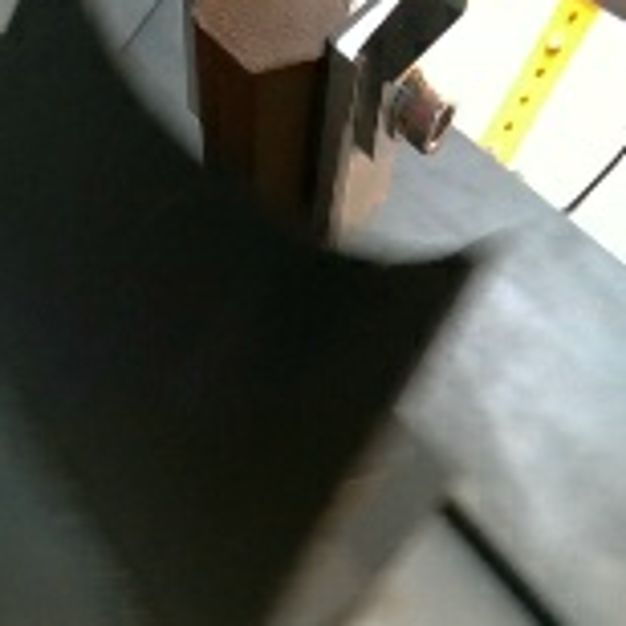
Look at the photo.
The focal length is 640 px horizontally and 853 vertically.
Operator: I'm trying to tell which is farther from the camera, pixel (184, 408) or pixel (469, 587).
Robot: Pixel (469, 587).
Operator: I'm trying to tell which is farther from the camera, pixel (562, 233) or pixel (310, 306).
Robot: Pixel (562, 233).
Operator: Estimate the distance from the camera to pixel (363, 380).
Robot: About 10.5 cm.
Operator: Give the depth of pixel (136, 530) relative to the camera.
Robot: About 11.9 cm.
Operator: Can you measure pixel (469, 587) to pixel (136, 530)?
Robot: About 18.5 cm.
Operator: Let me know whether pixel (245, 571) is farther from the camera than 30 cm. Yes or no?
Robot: No.
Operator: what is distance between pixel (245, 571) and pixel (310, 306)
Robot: About 3.6 cm.
